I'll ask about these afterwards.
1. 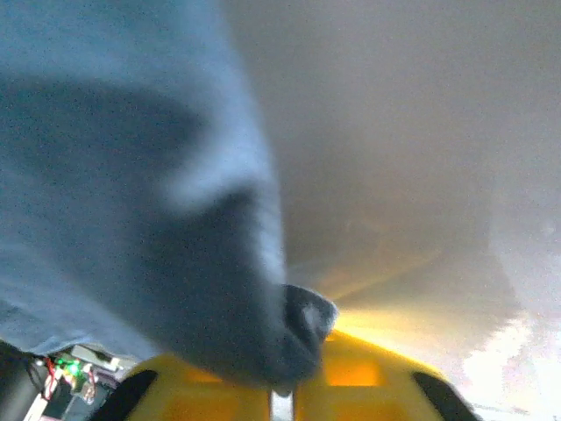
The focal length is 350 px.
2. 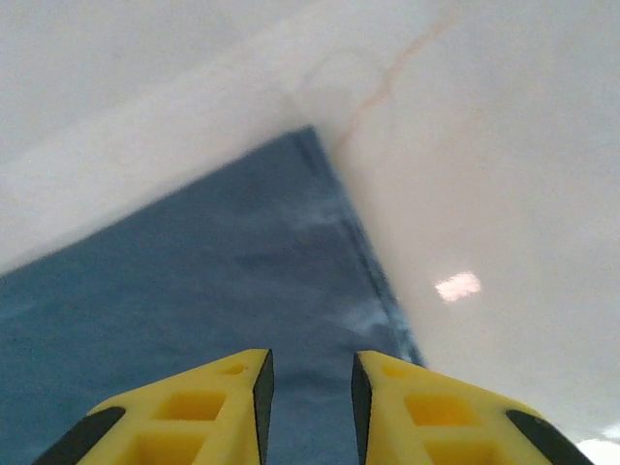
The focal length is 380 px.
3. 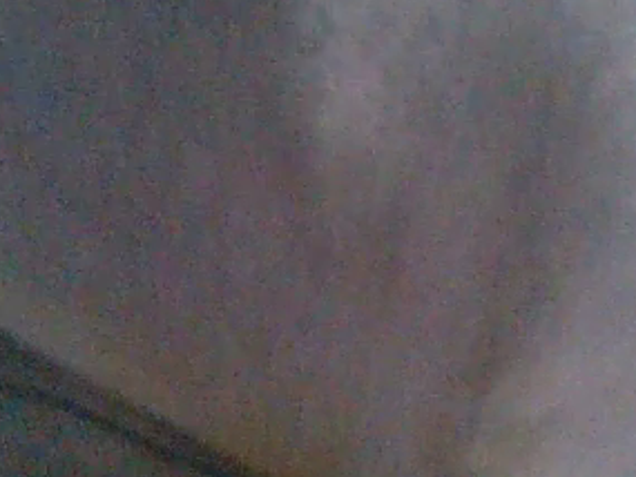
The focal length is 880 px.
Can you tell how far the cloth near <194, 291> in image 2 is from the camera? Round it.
7 in
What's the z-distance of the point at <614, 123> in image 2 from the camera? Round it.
6 in
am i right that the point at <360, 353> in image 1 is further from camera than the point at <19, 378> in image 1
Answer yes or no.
No
